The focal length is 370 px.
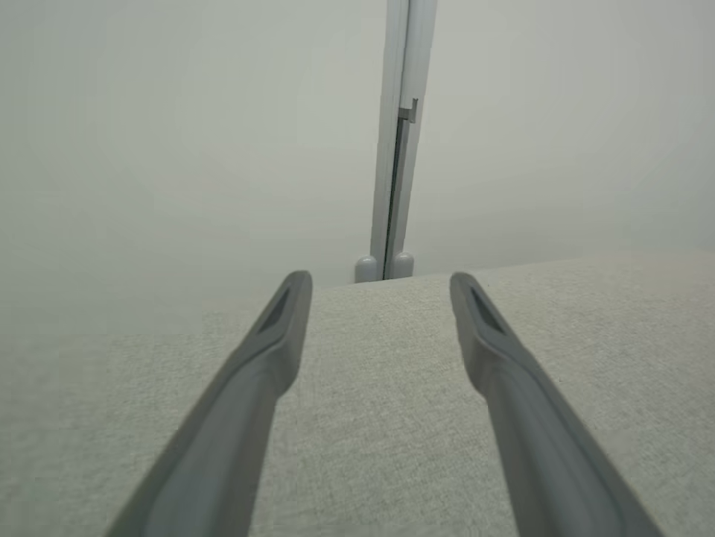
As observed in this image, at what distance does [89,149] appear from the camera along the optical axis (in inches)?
18.40

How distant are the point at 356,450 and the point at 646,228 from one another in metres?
0.907

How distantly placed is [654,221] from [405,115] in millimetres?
663

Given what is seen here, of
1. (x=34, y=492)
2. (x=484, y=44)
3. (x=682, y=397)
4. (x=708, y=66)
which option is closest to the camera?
(x=34, y=492)

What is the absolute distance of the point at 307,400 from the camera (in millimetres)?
223

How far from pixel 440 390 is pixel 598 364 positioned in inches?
4.72

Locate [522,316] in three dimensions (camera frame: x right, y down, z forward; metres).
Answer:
(0.140, 0.041, 0.298)

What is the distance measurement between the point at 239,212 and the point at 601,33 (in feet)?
2.130

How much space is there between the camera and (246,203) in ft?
1.791

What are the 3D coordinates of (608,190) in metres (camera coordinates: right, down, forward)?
(0.522, -0.162, 0.698)

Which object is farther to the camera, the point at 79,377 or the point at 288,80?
the point at 288,80

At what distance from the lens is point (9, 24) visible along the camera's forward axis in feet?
1.282

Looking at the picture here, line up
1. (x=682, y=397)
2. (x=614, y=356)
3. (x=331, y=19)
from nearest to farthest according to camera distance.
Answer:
(x=682, y=397) < (x=614, y=356) < (x=331, y=19)

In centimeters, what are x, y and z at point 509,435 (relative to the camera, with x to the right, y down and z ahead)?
(2.8, 3.1, 6.6)

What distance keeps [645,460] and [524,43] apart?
22.82 inches

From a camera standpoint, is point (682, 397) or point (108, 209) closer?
point (682, 397)

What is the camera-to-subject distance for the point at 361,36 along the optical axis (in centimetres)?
47.3

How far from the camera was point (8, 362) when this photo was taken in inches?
10.32

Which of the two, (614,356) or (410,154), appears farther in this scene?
(410,154)

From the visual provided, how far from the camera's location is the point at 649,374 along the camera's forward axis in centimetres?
23.3

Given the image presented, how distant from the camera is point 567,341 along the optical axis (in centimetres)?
26.7

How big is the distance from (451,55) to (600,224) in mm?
500

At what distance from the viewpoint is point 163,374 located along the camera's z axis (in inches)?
9.70
